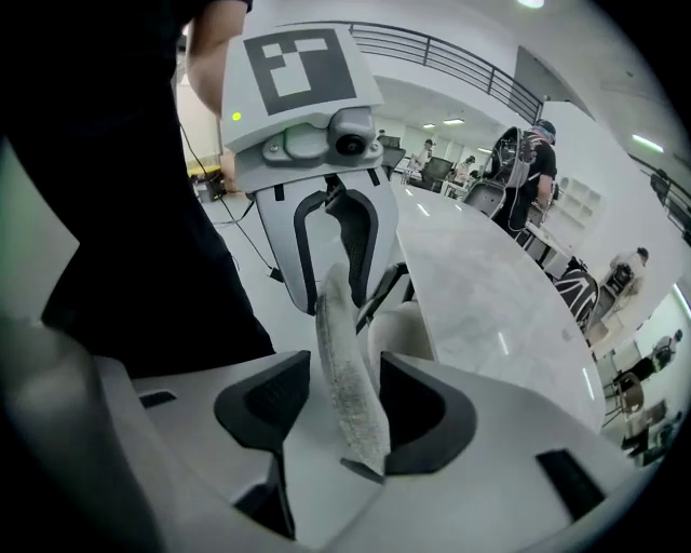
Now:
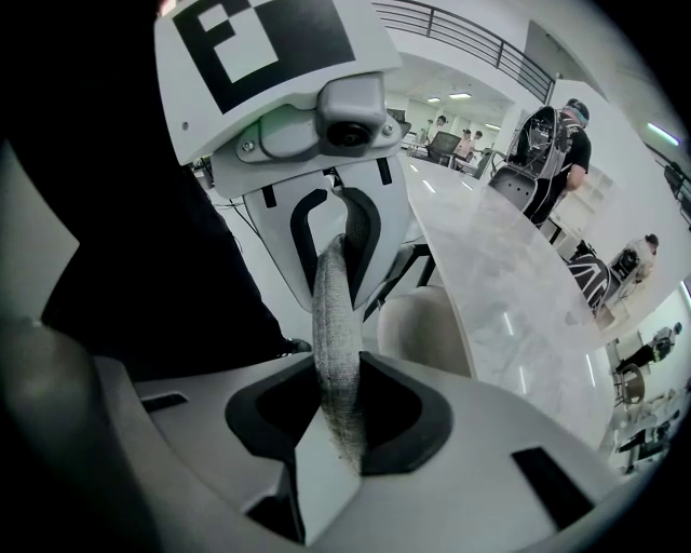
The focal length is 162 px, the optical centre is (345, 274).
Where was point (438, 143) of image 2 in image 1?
[432, 168]
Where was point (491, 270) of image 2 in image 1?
[469, 286]
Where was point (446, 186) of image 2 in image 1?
[433, 211]
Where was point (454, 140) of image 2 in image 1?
[446, 166]
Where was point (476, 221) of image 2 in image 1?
[459, 243]
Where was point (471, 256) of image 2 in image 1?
[449, 274]
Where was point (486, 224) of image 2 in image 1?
[468, 245]
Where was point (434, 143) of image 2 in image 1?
[428, 168]
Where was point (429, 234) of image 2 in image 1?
[411, 255]
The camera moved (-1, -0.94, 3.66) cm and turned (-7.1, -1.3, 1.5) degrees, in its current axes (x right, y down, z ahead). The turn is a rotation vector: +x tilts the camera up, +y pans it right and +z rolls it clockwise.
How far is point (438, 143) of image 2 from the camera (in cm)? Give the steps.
Same point in image 1: (432, 168)
Lens distortion: too large to triangulate
Estimated depth ≈ 203.5 cm
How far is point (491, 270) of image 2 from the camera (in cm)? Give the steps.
Same point in image 1: (469, 286)
Lens distortion: too large to triangulate
Estimated depth ≈ 22.6 cm
